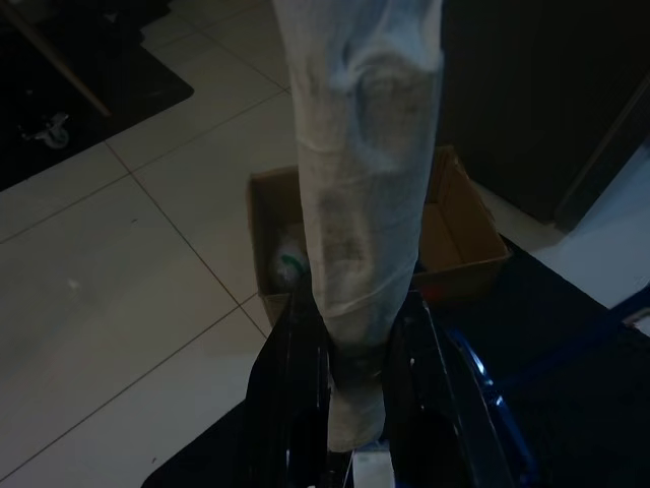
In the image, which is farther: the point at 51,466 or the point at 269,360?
the point at 51,466

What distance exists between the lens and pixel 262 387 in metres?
0.07

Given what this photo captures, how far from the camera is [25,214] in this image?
96.5 cm

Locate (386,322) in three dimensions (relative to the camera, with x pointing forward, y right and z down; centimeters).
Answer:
(7.3, 1.1, 1.4)

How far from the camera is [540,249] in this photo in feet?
2.76

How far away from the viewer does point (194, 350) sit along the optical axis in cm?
78.4

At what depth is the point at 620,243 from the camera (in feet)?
2.78

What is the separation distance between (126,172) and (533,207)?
3.205 feet

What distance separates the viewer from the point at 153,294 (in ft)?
2.77

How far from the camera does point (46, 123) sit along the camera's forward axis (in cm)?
104.5

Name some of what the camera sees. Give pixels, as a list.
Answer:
- pale broom handle (58, 58)

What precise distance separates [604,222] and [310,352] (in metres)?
1.02

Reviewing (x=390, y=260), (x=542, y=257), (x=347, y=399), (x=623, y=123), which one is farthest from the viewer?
(x=542, y=257)

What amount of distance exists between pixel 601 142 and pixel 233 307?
2.424ft

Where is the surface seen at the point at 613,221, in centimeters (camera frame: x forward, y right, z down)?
(87.7, 63.3, -5.7)

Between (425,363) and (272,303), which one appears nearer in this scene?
(425,363)

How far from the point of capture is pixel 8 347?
80.9cm

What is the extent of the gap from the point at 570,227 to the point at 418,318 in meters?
0.90
